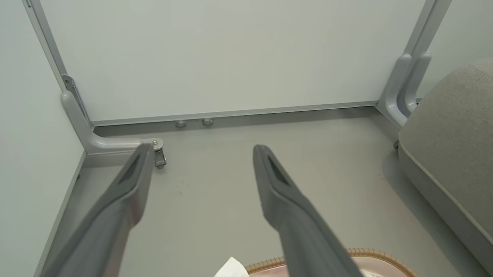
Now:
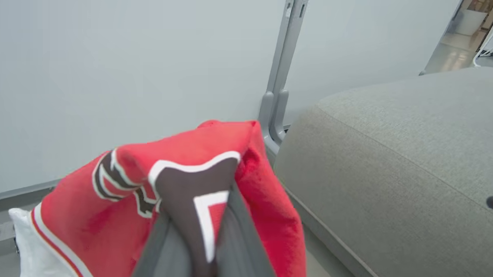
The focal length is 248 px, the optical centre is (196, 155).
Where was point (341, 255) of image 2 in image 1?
[462, 232]
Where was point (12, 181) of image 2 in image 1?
[152, 110]
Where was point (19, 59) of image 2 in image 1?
[177, 3]
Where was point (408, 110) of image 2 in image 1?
out of view
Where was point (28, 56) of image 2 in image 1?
[185, 0]
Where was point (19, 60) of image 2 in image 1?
[178, 4]
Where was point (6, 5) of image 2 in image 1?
out of view
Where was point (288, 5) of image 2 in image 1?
out of view
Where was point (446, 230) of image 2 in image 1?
out of view
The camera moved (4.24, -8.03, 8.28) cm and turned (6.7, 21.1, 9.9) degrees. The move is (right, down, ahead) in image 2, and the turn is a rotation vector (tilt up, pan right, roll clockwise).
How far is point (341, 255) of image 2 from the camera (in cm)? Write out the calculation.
Match in image 1: (462, 232)
Lens distortion: too large to triangulate
Depth by eye ~ 54.2 cm
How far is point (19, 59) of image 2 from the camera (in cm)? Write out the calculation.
Match in image 1: (177, 3)
Lens distortion: too large to triangulate
Depth by eye ~ 51.1 cm
